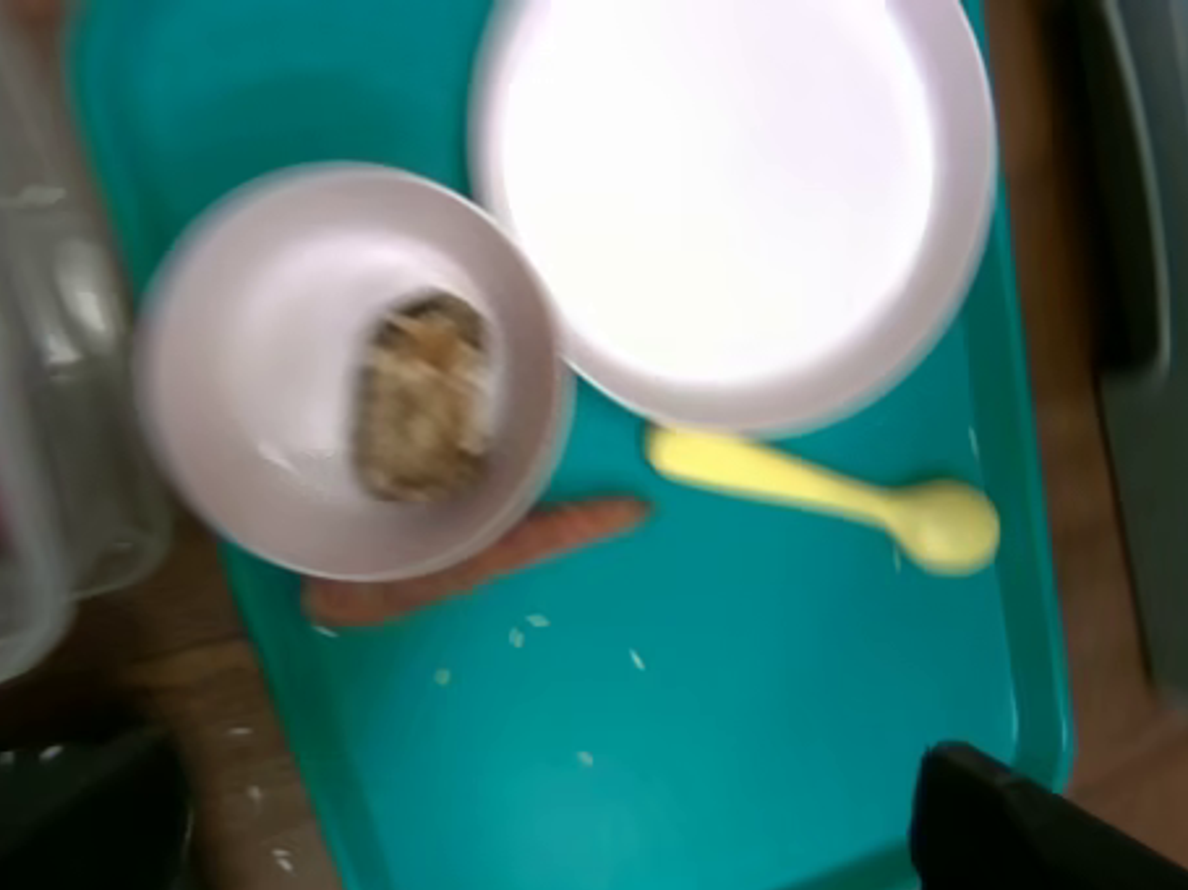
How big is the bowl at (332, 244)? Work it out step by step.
True span ≈ 12.1 cm
Edge pixels: (137, 371), (565, 371)
Apparent span = 565 − 137 = 428 px
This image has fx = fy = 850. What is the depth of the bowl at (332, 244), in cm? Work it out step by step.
Depth = focal length × true span / apparent span = 850 × 12.1 / 428 = 24.0 cm
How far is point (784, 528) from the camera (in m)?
0.332
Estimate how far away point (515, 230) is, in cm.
28.4
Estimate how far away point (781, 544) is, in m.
0.333
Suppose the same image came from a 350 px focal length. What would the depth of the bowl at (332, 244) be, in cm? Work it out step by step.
Depth = focal length × true span / apparent span = 350 × 12.1 / 428 = 9.9 cm
